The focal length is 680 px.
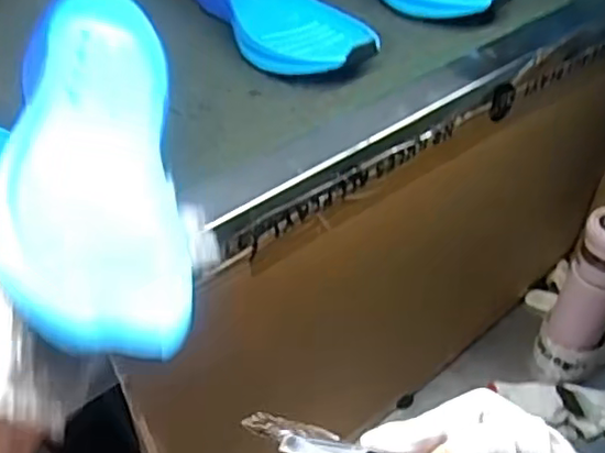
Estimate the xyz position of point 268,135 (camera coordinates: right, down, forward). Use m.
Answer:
(-0.025, -0.067, 0.528)

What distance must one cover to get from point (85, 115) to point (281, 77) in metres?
0.249

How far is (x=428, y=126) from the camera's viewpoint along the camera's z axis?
565 mm

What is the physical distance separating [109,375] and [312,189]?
192 millimetres

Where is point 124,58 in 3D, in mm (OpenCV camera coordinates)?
(-107, -100, 424)

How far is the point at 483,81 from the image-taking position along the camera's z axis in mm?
590

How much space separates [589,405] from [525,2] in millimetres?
469

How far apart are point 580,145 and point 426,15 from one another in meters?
0.291

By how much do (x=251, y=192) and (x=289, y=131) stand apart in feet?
0.276

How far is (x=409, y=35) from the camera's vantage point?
0.646 metres

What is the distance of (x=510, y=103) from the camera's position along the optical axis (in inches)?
24.50

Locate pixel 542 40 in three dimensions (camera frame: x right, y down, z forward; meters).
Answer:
(0.217, -0.166, 0.637)

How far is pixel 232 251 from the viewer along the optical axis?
0.467m

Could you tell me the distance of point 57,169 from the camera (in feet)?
1.141

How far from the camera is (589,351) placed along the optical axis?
0.827 metres

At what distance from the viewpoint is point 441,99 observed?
0.563 metres

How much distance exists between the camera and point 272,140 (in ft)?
1.715
